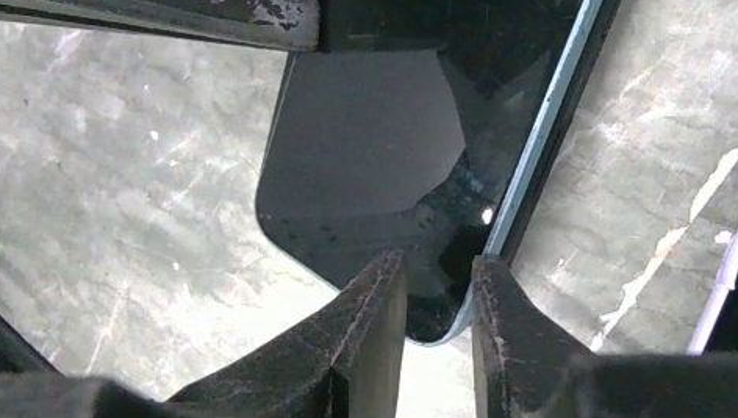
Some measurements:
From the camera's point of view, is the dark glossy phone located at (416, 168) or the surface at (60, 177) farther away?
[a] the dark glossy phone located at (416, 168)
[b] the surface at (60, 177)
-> b
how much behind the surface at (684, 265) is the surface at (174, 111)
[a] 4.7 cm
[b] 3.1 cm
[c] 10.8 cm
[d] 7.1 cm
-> d
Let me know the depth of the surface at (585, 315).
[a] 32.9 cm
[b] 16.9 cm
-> b
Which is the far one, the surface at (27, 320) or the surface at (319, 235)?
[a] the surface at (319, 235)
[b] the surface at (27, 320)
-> b
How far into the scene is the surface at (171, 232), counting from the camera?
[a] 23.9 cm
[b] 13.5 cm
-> a
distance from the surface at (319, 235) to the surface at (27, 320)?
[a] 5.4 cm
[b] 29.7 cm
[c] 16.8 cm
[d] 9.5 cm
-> c
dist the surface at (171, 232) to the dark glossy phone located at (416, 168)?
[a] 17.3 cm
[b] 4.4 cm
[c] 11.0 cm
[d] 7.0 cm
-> c
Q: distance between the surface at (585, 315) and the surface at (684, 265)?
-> 2.9 cm.
